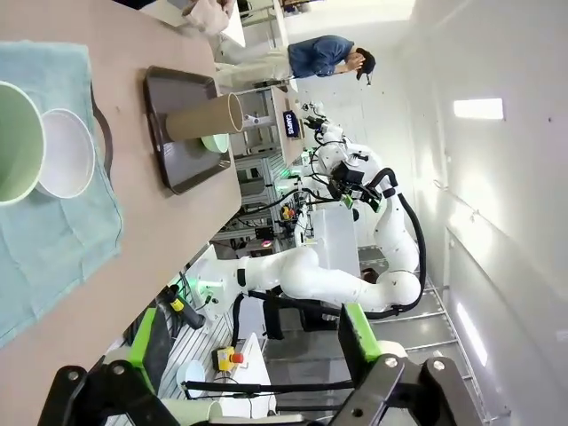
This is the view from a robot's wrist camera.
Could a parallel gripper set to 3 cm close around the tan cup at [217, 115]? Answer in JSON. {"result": false}
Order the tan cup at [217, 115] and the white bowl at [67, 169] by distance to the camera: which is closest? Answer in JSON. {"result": "white bowl"}
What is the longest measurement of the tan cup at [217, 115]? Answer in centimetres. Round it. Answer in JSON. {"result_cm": 17}
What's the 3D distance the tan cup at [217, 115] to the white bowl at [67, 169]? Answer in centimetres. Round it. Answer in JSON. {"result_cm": 34}
